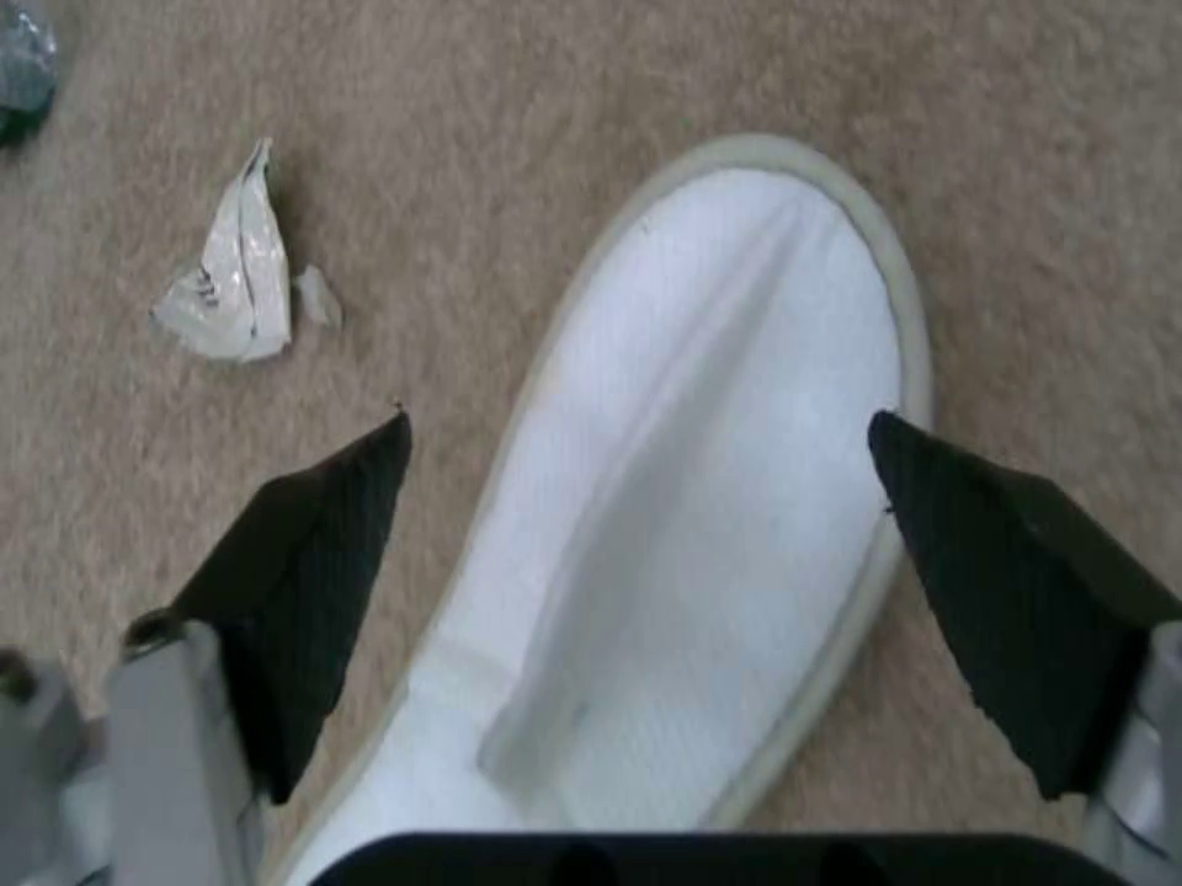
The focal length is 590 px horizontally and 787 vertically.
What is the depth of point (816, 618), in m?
0.144
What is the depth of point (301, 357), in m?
0.252
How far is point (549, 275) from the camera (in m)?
0.210
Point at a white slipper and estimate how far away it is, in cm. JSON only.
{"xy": [671, 580], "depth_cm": 15.1}
